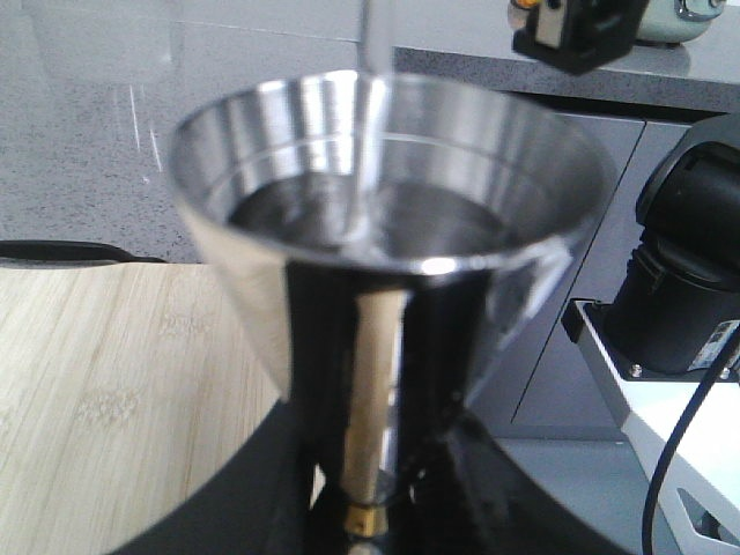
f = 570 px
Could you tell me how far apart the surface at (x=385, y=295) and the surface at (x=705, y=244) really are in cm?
38.0 cm
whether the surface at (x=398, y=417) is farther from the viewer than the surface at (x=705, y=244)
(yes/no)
no
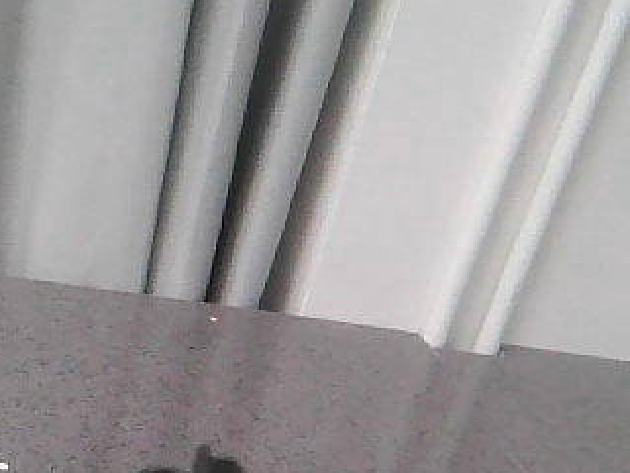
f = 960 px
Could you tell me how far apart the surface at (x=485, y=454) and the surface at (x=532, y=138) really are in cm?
25.0 cm
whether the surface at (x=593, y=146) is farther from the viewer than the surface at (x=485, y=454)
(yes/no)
yes
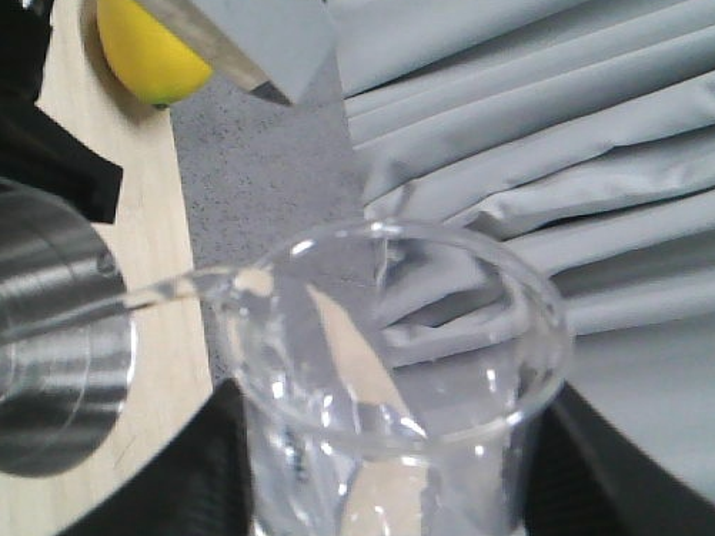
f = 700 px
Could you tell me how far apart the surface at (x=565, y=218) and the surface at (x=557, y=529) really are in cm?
57.6 cm
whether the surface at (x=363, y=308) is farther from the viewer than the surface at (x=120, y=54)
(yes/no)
no
